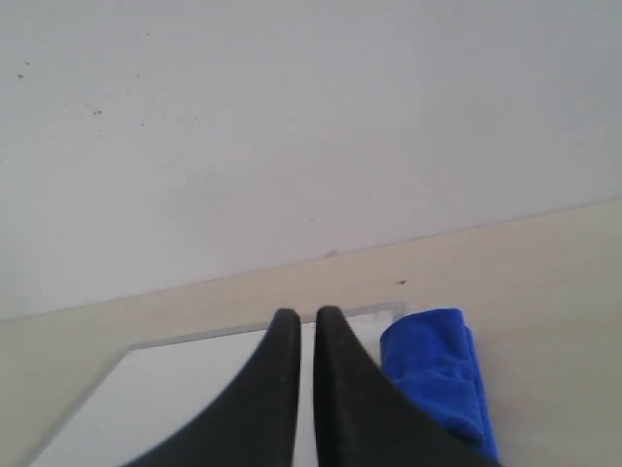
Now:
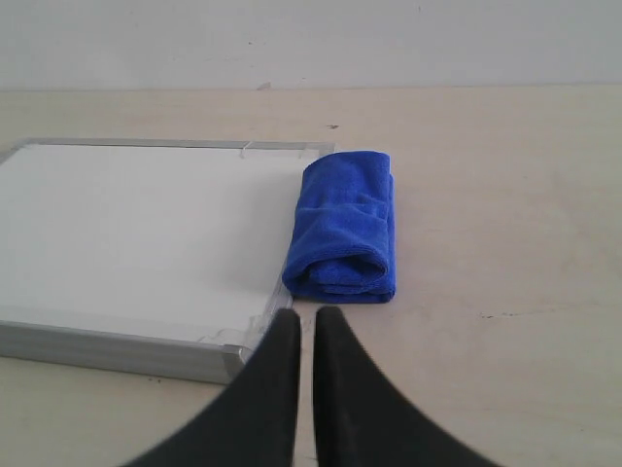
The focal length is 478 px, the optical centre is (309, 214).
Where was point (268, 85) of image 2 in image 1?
[334, 252]
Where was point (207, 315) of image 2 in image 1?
out of view
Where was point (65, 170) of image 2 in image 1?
[165, 371]
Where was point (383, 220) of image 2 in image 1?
[469, 381]
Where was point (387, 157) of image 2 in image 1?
[458, 311]
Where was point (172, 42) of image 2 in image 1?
[245, 233]
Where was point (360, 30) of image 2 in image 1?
[406, 191]
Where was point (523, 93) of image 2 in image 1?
[583, 216]
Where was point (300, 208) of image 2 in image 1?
hidden
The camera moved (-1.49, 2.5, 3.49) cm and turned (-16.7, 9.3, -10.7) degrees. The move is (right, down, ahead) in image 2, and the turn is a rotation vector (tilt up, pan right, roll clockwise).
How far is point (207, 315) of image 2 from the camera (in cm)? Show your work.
Match in image 1: out of view, so can't triangulate
Depth by eye ≈ 34.7 cm
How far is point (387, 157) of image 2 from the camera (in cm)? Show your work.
Match in image 1: (458, 311)
Lens distortion: small
Corrected for the turn = (458, 311) rotated by (16.7, -9.3, 10.7) degrees = (367, 187)
Disparity in y = 187 - 157 = 30 px
Pixels from centre = 187 - 214 = -27 px
Depth = (focal length * move down - pixels from centre * move ahead) / disparity = (478 * 2.5 - (-27) * 3.49) / 30 = (1195 - (-94.23)) / 30 = 1289.23 / 30 = 43.0 cm
